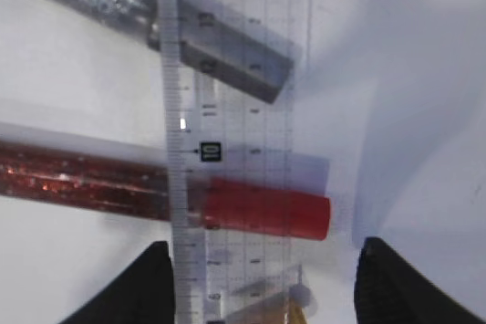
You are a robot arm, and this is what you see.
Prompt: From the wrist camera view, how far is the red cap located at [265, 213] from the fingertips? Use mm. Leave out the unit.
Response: 12

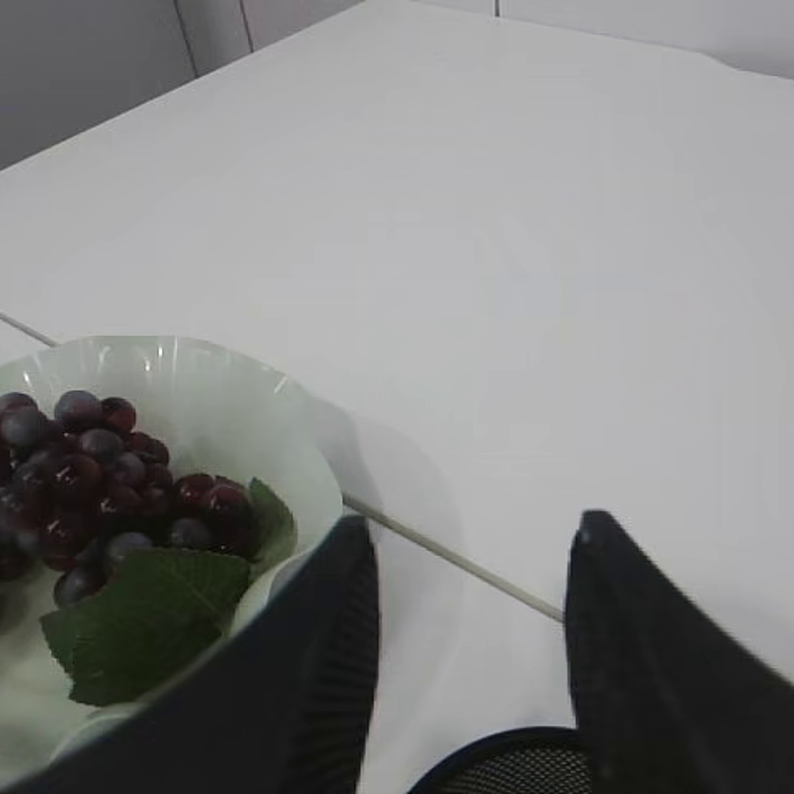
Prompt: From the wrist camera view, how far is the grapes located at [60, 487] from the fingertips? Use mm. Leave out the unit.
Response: 244

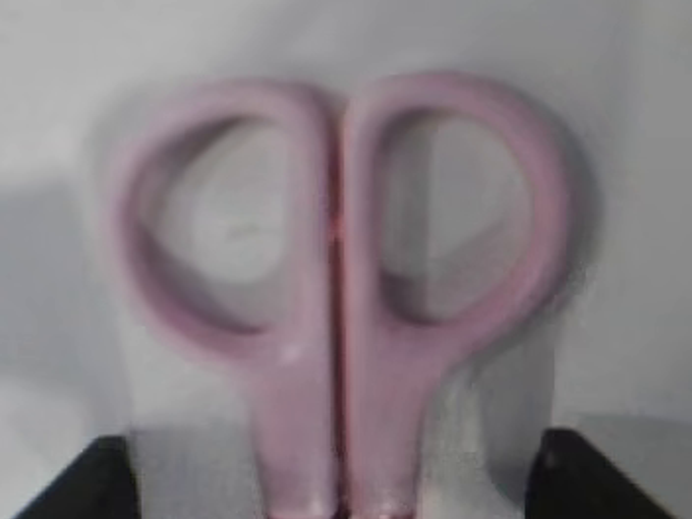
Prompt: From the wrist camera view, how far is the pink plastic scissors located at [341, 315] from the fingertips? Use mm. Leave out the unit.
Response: 19

